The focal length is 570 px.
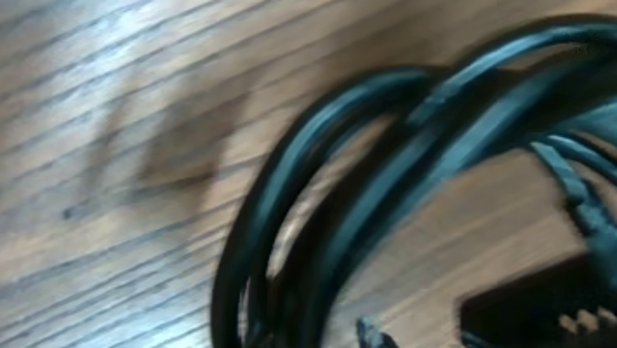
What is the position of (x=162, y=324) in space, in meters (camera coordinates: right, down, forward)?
(-0.044, 0.046, 0.175)

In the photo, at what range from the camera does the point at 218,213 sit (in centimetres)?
17.5

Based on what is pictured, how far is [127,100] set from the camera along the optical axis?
0.510ft

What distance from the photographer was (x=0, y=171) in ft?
0.477

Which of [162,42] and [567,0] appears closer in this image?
[162,42]

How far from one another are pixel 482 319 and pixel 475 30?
116 millimetres

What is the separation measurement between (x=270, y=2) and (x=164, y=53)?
3.5 cm

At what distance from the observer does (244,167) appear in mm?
176

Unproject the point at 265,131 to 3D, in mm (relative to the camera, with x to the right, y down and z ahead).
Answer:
(-13, -13, 176)

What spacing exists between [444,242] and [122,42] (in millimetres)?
139

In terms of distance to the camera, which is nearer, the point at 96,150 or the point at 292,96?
the point at 96,150

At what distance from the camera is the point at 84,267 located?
0.160 meters

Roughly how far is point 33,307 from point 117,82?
0.065 m

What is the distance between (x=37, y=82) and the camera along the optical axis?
145 millimetres

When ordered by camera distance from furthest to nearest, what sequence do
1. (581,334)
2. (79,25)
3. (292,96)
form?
(292,96) → (79,25) → (581,334)

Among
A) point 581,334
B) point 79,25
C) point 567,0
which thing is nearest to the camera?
point 581,334

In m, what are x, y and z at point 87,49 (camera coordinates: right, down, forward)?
(-0.057, -0.032, 0.148)

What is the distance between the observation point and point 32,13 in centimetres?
14.0

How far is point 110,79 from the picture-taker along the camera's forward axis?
0.499ft

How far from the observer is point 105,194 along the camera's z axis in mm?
158

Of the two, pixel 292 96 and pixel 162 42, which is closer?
pixel 162 42

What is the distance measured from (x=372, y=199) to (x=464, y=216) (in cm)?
11.6

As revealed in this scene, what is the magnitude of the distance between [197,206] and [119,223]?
23mm
